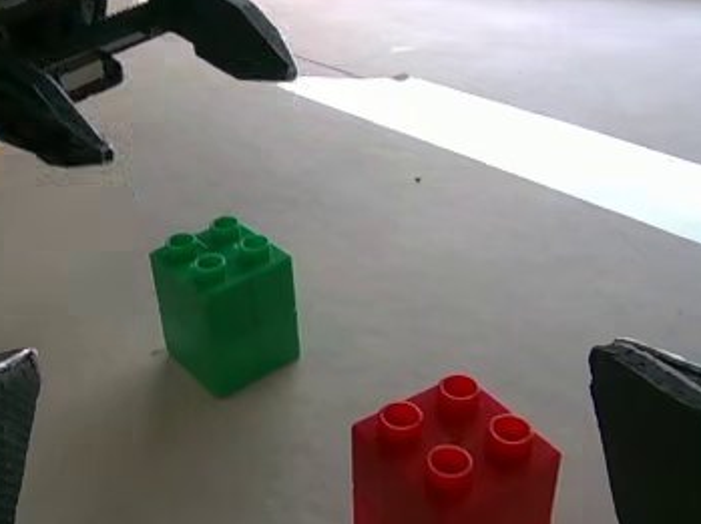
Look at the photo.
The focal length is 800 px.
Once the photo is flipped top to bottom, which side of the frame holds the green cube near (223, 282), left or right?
left

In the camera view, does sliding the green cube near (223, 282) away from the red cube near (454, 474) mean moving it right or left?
left

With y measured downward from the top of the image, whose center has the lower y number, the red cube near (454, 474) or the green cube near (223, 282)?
the green cube

